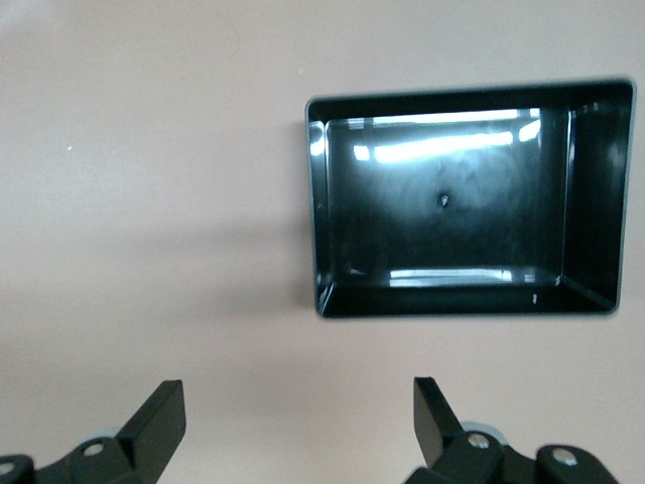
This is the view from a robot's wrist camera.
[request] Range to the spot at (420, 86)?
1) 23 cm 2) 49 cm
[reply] 2
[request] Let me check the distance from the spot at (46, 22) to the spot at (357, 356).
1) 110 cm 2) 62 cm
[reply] 2
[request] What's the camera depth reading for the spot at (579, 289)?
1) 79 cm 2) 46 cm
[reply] 2
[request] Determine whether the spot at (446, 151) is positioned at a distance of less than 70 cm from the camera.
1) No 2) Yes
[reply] 2
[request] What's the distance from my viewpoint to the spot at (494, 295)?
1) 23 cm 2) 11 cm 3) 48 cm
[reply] 3
